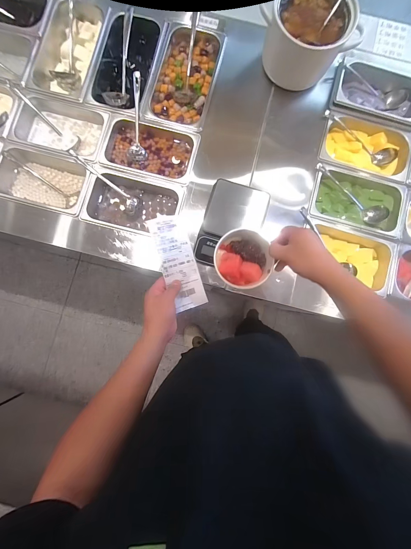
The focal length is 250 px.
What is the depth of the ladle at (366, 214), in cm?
71.2
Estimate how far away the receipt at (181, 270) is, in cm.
50.7
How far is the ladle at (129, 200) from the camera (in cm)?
67.3
